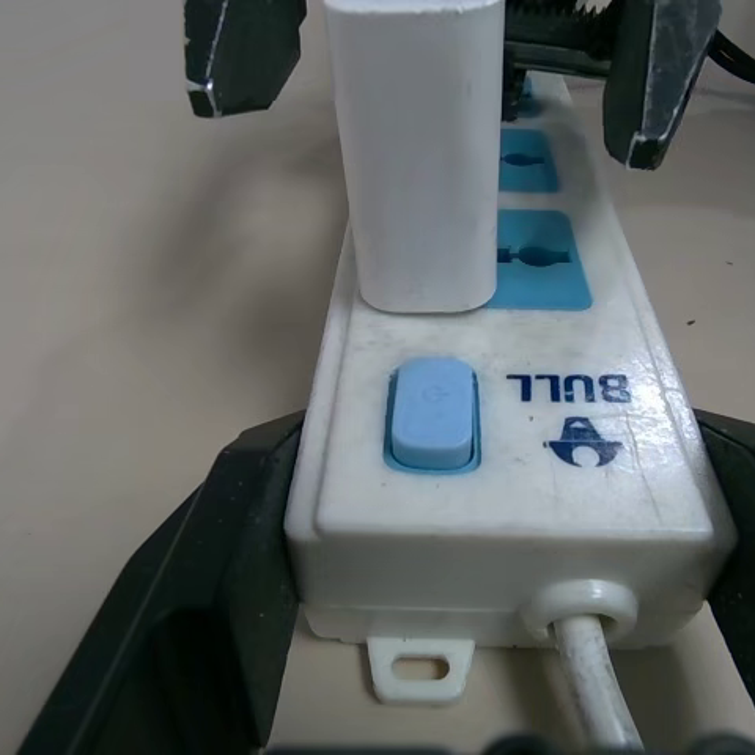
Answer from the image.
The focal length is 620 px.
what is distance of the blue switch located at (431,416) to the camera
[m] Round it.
Roughly 0.08 m from the viewpoint.
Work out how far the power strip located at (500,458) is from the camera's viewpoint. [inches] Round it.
It's 3 in away.
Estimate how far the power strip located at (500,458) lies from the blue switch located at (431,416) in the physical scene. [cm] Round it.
Roughly 1 cm in a straight line.
